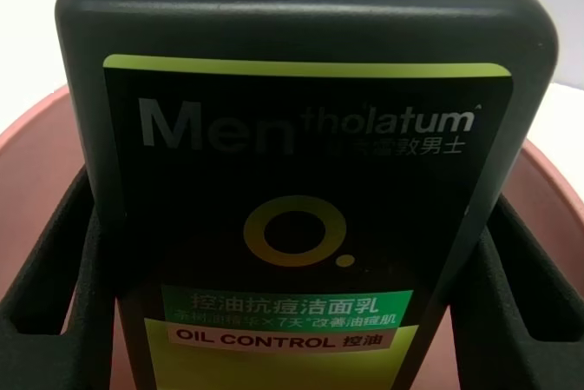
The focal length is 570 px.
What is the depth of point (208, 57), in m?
0.07
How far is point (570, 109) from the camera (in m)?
0.24
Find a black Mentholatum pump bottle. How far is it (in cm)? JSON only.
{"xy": [307, 34], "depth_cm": 6.5}
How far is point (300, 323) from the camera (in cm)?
10.1
